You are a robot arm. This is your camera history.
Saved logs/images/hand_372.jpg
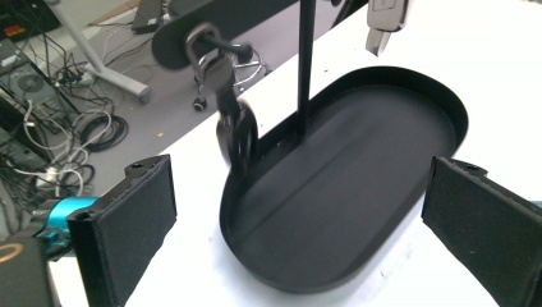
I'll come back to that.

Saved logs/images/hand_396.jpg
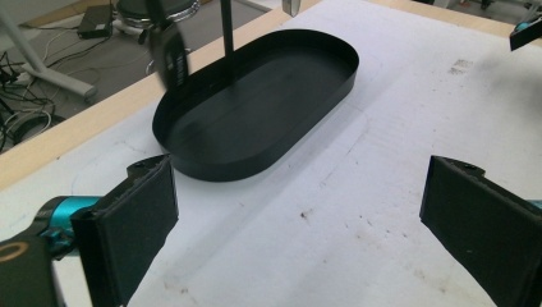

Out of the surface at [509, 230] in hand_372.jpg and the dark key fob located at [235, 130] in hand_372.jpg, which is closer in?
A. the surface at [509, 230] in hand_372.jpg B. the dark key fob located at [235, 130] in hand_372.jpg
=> A.
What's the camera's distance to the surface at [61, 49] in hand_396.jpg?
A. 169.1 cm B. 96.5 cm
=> A.
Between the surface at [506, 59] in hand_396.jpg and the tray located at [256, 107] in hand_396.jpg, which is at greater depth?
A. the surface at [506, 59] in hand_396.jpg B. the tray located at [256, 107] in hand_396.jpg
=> A.
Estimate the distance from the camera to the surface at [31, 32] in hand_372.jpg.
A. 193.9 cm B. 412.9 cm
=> A.
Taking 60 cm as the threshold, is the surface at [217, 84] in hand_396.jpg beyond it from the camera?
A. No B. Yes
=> A.
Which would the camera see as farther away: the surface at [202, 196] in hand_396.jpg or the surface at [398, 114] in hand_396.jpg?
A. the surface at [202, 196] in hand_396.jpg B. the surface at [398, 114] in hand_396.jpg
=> B.
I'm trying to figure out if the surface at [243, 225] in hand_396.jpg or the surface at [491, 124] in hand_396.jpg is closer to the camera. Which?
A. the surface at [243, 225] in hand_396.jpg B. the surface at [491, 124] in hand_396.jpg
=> A.
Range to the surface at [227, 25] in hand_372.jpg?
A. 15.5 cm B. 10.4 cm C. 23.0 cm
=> A.
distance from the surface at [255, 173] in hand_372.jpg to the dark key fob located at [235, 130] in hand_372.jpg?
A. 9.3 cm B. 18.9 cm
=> A.
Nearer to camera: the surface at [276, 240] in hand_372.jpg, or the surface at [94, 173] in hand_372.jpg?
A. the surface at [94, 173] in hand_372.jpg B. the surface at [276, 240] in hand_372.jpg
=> B.
